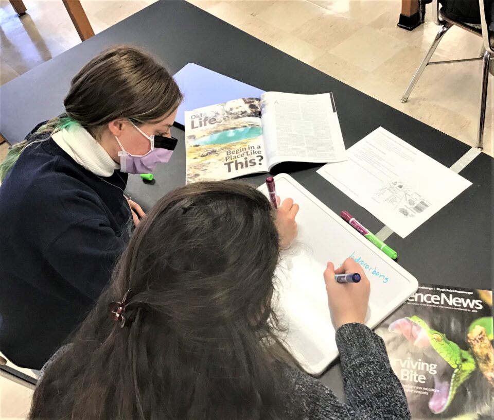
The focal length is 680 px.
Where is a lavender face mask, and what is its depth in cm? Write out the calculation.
Position in the image: (148, 158)
Opposite edges: (120, 167), (177, 141)
Span in the image = sqrt((177 - 120)^2 + (167 - 141)^2) = 63 px
Actual span: about 13.9 cm
Distance from the camera = focal length * actual span / span in the image = 680 * 13.9 / 63 = 150.0 cm
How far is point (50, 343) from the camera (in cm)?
151.3
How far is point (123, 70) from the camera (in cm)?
136.6
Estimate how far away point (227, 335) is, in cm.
106.0
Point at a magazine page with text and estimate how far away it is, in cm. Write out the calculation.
Position in the image: (301, 128)
Opposite edges: (261, 110), (344, 148)
Span in the image = sqrt((344 - 261)^2 + (148 - 110)^2) = 91 px
Actual span: about 21.7 cm
Distance from the camera = focal length * actual span / span in the image = 680 * 21.7 / 91 = 162.2 cm
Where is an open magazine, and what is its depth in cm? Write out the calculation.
Position in the image: (261, 135)
Opposite edges: (187, 147), (338, 122)
Span in the image = sqrt((338 - 187)^2 + (147 - 122)^2) = 153 px
Actual span: about 36.5 cm
Distance from the camera = focal length * actual span / span in the image = 680 * 36.5 / 153 = 162.2 cm
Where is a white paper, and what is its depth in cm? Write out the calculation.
Position in the image: (394, 181)
Opposite edges: (323, 165), (453, 198)
Span in the image = sqrt((453 - 323)^2 + (198 - 165)^2) = 134 px
Actual span: about 29.1 cm
Distance from the camera = focal length * actual span / span in the image = 680 * 29.1 / 134 = 147.7 cm
